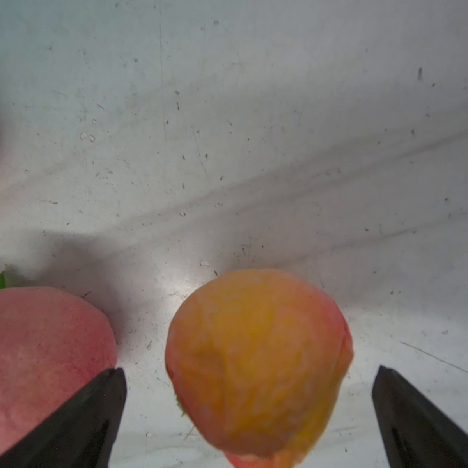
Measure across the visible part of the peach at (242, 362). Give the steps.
Actual span ≈ 6.1 cm
Edges: (168, 334), (336, 399)
Span in pixels = √((336 - 168)² + (399 - 334)²) = 180 px
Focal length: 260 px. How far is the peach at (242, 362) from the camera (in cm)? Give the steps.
Distance from the camera = focal length · actual span / span in pixels = 260 · 6.1 / 180 = 8.8 cm
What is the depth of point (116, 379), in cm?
9.0
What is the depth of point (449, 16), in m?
0.105
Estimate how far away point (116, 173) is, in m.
0.140
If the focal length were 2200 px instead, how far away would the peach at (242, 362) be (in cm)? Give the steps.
Distance from the camera = focal length · actual span / span in pixels = 2200 · 6.1 / 180 = 74.6 cm
